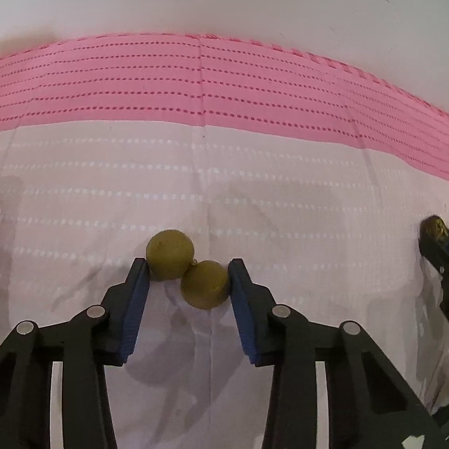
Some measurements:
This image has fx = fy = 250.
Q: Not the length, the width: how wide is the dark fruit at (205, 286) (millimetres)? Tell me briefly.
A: Something like 23 millimetres.
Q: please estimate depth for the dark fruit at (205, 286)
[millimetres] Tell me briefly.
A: 106 millimetres or so.
